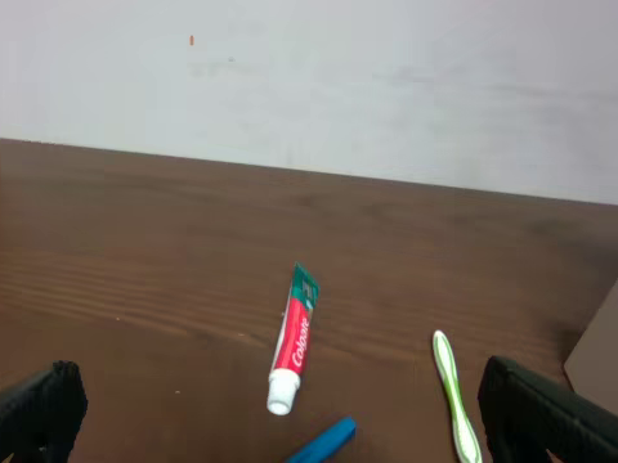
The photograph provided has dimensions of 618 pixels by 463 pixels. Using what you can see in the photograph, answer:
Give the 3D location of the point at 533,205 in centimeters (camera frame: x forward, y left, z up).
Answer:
(59.5, -30.4, 3.6)

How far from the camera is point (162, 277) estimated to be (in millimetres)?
381

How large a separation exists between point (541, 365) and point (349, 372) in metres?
0.153

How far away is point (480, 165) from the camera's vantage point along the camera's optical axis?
0.600 m

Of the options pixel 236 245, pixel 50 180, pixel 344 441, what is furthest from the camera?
pixel 50 180

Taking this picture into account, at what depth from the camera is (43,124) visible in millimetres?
607

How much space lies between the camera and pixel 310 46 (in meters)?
0.531

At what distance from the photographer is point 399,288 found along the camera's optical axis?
40.5cm

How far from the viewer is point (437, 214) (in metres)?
0.544

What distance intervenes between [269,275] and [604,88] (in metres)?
0.473

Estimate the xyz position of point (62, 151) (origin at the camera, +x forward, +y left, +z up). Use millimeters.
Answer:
(607, 378, 123)

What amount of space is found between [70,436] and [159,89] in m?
0.566

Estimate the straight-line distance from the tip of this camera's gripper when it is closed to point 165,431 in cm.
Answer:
20.0

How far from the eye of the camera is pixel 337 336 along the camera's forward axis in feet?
1.121

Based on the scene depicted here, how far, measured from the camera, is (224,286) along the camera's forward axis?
38.0cm

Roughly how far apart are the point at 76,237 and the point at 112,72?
10.65 inches

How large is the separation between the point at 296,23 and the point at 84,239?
0.360m

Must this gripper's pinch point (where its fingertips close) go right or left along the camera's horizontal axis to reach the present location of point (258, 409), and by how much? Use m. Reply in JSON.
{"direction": "left", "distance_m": 0.025}

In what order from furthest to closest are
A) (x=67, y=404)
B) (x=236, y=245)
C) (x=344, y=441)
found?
(x=236, y=245) > (x=344, y=441) > (x=67, y=404)

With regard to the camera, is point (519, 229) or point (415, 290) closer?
point (415, 290)

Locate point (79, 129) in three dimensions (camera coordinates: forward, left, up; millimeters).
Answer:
(609, 352, 157)

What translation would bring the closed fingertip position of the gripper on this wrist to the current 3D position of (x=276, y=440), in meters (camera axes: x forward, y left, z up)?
(0.164, 0.012, -0.097)

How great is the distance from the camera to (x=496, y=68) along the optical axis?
533mm

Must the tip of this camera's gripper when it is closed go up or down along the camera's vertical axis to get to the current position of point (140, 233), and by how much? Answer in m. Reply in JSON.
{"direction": "up", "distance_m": 0.032}

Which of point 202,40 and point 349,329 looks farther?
point 202,40

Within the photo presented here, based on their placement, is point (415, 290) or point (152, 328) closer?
point (152, 328)

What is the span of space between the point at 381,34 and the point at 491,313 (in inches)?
13.73
